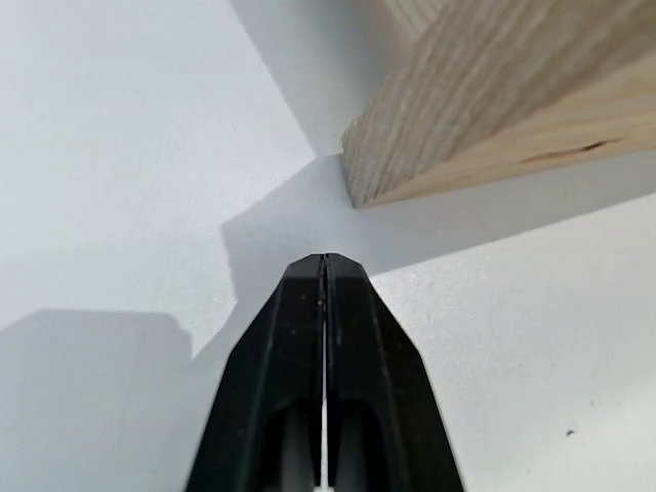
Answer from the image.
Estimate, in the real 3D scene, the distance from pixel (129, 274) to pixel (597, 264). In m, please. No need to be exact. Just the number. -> 0.19
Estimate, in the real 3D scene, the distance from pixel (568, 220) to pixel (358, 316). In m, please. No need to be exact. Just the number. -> 0.13
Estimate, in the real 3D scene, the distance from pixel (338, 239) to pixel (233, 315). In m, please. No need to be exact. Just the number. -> 0.04
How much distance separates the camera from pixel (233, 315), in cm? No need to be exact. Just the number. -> 10
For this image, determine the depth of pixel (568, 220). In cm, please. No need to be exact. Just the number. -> 14
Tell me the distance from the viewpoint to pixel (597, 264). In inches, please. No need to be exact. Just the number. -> 6
